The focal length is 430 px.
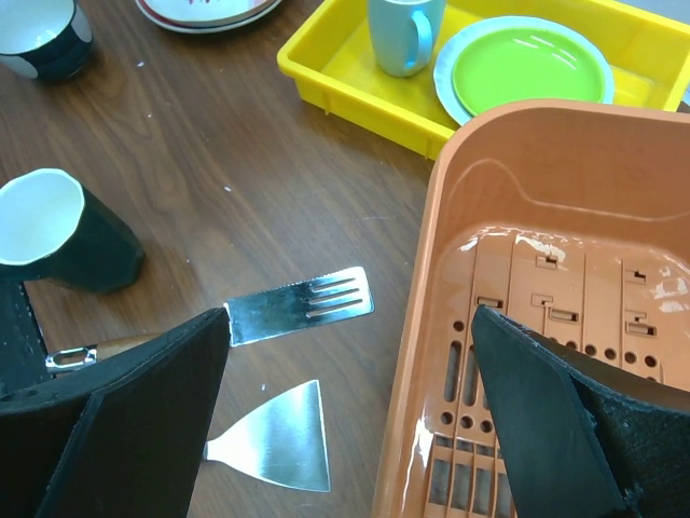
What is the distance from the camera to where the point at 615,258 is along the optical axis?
375mm

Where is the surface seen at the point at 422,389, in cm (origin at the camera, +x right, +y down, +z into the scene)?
(5.6, 10.0, 34.3)

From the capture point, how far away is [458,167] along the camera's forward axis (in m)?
0.280

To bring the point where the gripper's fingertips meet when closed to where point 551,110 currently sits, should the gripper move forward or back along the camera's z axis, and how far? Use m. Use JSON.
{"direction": "forward", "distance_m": 0.115}

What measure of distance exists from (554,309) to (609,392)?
0.320m

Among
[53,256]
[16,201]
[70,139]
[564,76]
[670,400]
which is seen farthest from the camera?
[70,139]

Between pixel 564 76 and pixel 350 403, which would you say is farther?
pixel 564 76

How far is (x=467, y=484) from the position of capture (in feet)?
1.049

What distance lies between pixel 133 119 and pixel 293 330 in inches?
12.99

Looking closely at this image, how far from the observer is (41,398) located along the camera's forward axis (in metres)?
0.069

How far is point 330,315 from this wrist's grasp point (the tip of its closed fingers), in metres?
0.249

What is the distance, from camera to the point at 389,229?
1.397 ft

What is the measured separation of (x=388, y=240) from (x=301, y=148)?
147mm

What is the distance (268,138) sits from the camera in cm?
47.7

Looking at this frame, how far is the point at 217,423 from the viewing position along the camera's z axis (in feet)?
1.205

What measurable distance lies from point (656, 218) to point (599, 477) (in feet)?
1.129

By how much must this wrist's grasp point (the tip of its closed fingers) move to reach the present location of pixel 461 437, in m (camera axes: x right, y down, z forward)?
(0.087, 0.117, 0.182)

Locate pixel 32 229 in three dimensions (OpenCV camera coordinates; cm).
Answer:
(-26.6, -3.0, 34.8)

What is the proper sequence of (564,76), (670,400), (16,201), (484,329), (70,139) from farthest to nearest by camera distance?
1. (70,139)
2. (564,76)
3. (16,201)
4. (484,329)
5. (670,400)

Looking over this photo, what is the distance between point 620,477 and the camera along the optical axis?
68mm

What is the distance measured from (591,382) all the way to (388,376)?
0.304 meters

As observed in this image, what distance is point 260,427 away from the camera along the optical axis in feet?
1.186

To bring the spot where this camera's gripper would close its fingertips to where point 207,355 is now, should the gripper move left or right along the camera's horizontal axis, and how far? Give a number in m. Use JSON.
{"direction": "left", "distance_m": 0.043}

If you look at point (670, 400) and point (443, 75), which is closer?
point (670, 400)

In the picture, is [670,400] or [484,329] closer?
[670,400]

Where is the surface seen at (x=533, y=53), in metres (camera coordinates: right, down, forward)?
(0.193, -0.228, 0.451)

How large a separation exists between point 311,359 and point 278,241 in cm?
12.4
